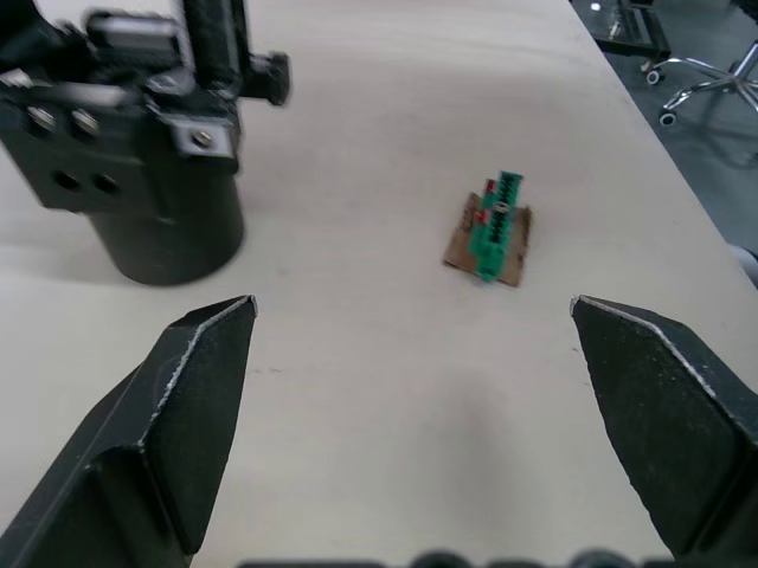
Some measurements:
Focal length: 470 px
Query: If this photo were rotated 180 degrees, which side would the screw at (x=40, y=117) be on, right or left? Answer in JSON.
Result: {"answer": "right"}
Query: With 12 o'clock as straight ahead, which is closer to the direction of the screw at (x=40, y=117) for a viewer in front of the camera looking back at it: 9 o'clock or 3 o'clock? Answer in JSON.
Result: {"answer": "3 o'clock"}
